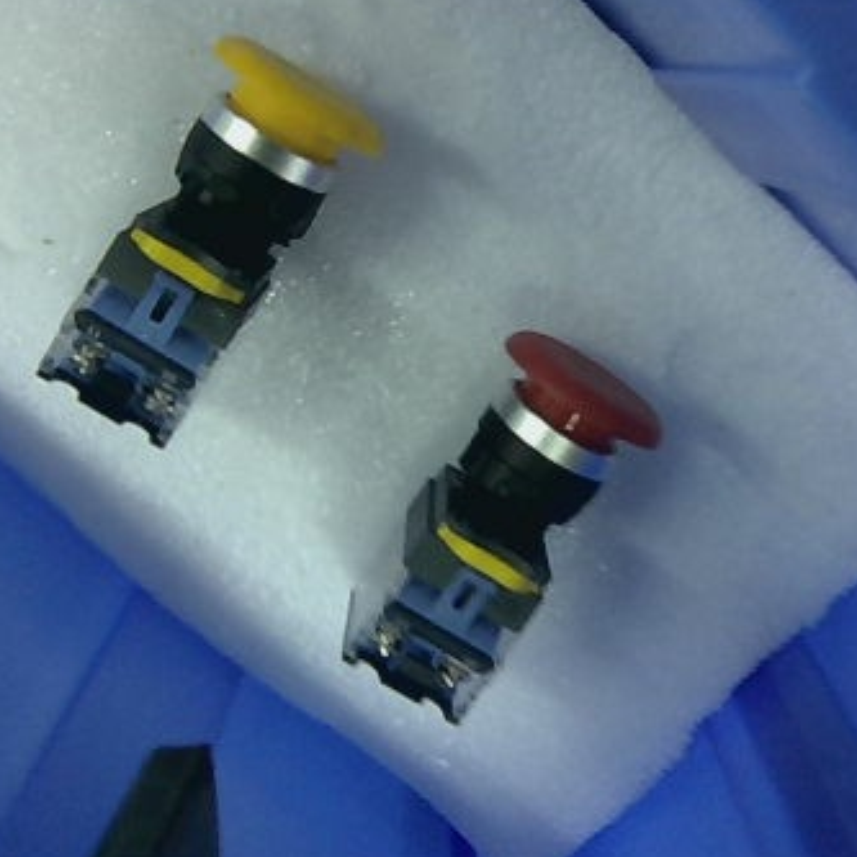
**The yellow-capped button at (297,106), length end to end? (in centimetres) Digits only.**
3.1

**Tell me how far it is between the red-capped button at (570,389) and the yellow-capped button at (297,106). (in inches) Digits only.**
3.1

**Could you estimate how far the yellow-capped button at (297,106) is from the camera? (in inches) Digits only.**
9.2

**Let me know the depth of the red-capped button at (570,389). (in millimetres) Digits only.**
247

